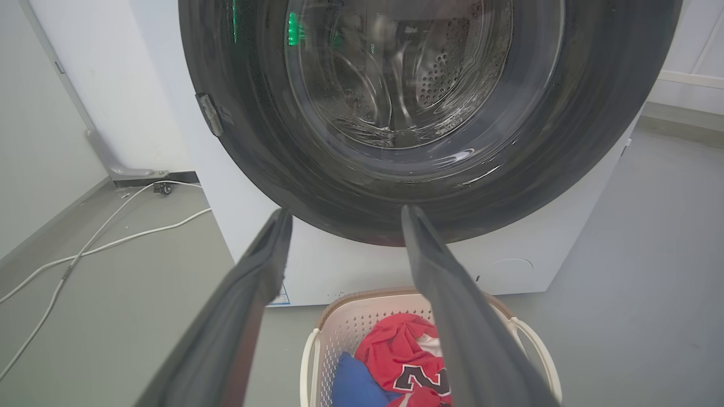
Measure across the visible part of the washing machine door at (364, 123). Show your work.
Real size ≈ 48.2 cm
Opposite edges: (207, 123), (630, 123)
Size in the image = 630 − 207 = 423 px
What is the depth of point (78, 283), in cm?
69.5
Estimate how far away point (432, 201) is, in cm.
37.7
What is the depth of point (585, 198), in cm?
42.4
